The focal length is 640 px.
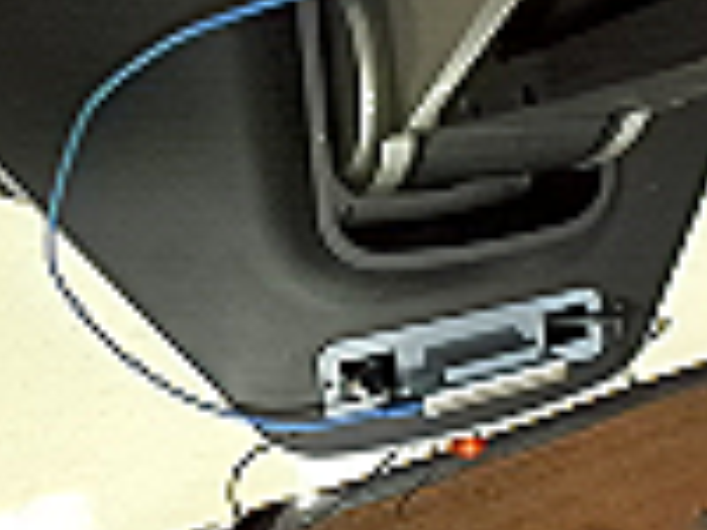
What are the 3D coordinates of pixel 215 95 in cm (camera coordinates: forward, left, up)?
(37.1, 7.8, 9.7)

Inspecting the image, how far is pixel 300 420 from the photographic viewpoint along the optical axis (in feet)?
1.325

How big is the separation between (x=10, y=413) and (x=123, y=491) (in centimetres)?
15.5

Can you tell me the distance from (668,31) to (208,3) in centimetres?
26.5

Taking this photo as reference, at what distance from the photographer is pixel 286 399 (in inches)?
16.22

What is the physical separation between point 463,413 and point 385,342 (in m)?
0.079

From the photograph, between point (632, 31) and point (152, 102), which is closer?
point (632, 31)

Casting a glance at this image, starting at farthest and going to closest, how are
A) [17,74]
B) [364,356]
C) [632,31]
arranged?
[364,356] > [17,74] > [632,31]

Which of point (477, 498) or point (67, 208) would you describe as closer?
point (67, 208)

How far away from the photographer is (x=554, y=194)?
1.535ft

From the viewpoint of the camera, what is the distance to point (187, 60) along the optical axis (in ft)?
1.195

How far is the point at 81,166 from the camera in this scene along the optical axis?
1.173 feet

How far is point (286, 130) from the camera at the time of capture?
0.381 meters

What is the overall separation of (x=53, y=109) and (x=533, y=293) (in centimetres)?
32.8

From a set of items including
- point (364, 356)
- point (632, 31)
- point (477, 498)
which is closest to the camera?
point (632, 31)

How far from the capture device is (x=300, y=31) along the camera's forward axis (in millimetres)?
349

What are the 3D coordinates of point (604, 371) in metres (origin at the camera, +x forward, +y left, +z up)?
(0.492, -0.196, -0.083)

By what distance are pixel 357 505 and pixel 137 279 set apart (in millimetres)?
595

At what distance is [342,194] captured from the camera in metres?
0.440

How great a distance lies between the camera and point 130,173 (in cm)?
36.5

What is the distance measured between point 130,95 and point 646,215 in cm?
37.6

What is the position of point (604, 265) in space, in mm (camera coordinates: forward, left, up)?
(478, -191, 0)
